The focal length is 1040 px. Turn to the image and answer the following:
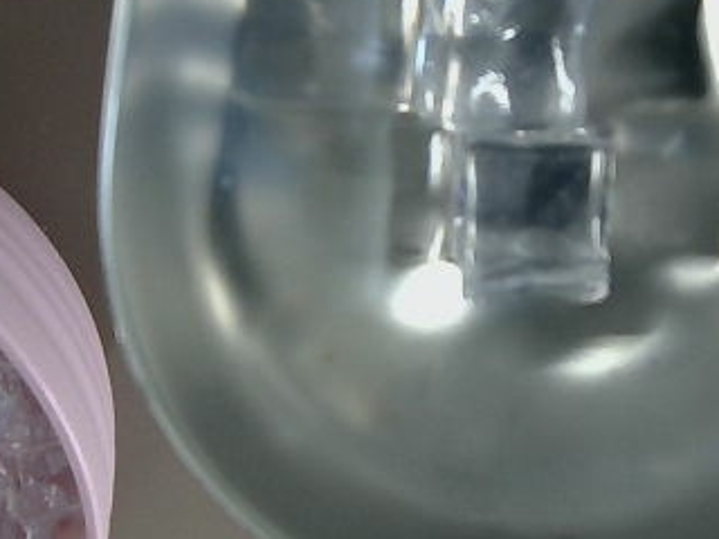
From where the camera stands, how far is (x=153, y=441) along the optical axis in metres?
0.359

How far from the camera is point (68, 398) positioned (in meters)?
0.242

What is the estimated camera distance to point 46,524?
1.022 ft

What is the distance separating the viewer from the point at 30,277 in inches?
9.84

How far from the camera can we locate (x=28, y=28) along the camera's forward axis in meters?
0.292

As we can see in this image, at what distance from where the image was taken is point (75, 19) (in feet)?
0.950

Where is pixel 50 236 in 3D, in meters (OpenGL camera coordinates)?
(-0.093, 0.010, -0.323)

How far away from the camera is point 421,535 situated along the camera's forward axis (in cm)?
21.3

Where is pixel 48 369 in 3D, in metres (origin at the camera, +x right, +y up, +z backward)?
(-0.068, -0.022, -0.236)

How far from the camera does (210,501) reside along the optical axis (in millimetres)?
369

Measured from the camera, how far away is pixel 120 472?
14.44 inches
